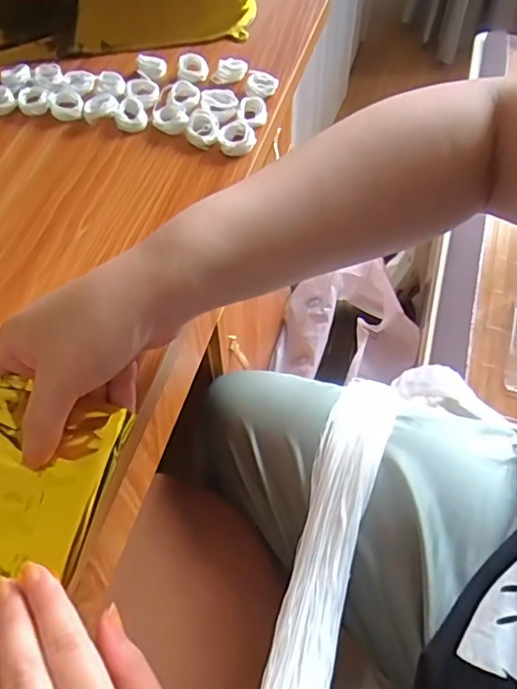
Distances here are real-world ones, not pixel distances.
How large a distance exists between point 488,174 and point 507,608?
29.0 cm

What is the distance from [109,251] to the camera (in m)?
0.414

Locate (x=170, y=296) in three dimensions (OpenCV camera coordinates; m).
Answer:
(-0.044, -0.024, 0.286)

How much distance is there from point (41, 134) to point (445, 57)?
6.605ft

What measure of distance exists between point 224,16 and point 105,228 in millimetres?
340

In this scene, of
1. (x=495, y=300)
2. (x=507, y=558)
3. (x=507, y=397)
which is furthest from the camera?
(x=495, y=300)

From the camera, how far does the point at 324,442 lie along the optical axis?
54.3 cm

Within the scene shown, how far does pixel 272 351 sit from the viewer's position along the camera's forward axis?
102.1 cm

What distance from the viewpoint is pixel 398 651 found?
20.39 inches

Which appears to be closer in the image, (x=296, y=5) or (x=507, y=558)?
(x=507, y=558)

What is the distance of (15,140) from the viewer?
46.5 centimetres

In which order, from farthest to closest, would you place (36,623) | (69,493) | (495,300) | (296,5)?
1. (495,300)
2. (296,5)
3. (69,493)
4. (36,623)

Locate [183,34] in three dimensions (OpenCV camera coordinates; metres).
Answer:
(-0.085, -0.353, 0.631)

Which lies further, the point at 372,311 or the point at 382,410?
the point at 372,311

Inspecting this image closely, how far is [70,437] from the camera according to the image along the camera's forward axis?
1.036 ft

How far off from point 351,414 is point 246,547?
0.576ft

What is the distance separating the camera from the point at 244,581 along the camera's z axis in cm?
56.8

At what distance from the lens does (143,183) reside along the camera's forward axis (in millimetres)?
443

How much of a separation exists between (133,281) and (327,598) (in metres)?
0.335

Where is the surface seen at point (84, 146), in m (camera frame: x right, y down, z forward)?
(-0.142, -0.162, 0.457)

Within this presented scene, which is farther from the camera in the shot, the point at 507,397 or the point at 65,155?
the point at 507,397

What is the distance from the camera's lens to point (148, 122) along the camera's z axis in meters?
0.476

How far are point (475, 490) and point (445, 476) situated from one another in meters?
0.025
